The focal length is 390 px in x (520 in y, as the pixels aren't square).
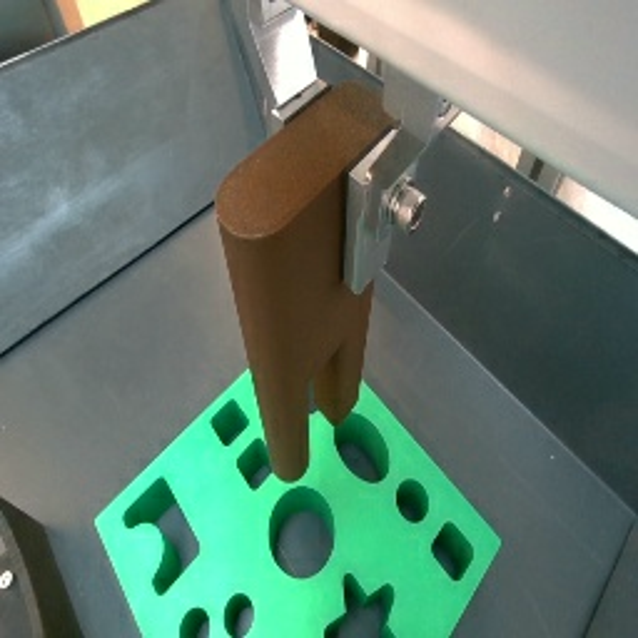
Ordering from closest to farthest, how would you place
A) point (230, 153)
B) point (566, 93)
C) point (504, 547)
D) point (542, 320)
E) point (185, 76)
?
point (566, 93) → point (504, 547) → point (542, 320) → point (185, 76) → point (230, 153)

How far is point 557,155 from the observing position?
6.5 centimetres

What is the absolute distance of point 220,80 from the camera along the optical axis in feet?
1.759

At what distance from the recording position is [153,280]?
1.599 feet

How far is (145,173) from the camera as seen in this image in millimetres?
497

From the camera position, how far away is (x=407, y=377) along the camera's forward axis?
1.389ft

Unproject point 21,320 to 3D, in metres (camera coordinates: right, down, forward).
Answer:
(-0.334, 0.001, 0.442)

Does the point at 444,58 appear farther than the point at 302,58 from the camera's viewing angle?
No

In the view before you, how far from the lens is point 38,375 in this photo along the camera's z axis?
42.7cm

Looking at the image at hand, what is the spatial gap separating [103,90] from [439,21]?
501mm

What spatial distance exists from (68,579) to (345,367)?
1.018ft

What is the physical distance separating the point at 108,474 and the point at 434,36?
1.333 feet

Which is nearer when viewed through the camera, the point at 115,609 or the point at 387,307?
the point at 115,609

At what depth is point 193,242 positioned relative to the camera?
0.516m

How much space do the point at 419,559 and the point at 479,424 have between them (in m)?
0.147

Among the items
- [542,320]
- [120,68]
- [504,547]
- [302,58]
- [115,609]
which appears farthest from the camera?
[120,68]

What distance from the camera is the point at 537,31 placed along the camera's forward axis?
6.1cm

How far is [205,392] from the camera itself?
416mm

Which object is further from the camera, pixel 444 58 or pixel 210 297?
pixel 210 297

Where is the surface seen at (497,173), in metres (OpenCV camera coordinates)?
(0.173, -0.102, 0.362)

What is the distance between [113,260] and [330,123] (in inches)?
17.51

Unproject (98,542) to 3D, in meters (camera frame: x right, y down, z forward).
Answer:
(-0.193, 0.152, 0.349)

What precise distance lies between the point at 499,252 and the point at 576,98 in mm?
350
